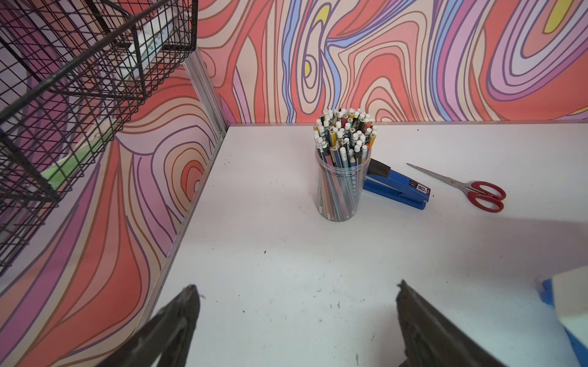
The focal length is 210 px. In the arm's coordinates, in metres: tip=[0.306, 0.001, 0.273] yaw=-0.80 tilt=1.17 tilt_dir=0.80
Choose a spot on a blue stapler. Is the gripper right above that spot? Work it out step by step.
Blue stapler: at (397, 187)
Spot straight below the gripper: (306, 343)
Gap right in the picture ≈ 0.186 m
Gap up in the picture ≈ 0.224 m
Picture right, in the arm's axes = (cos(yaw), sin(yaw)) = (cos(-0.80), sin(-0.80)) = (0.697, -0.717)
Picture up, in the arm's axes = (-sin(yaw), cos(yaw)) = (0.717, 0.697)
Move = gap right * picture right + gap up * picture up = 0.186 * (0.697, -0.717) + 0.224 * (0.717, 0.697) = (0.290, 0.023) m
New position = tip + move = (0.306, 0.001) + (0.290, 0.023) = (0.596, 0.024) m
Distance to move = sqrt(0.290^2 + 0.023^2) = 0.291 m
Lined up (within 0.02 m)? 0.291 >= 0.02, so no
